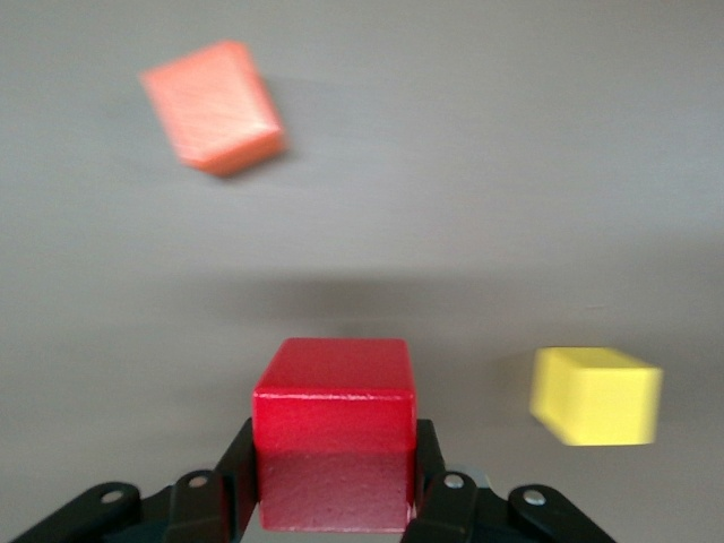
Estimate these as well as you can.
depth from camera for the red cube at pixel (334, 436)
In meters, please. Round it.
0.13 meters
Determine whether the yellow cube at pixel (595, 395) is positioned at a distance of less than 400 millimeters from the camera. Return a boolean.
true
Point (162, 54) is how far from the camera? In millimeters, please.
259 millimeters
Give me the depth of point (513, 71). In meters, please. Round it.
0.28 meters
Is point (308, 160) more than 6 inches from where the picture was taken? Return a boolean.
true
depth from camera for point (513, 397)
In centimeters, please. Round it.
31 centimeters
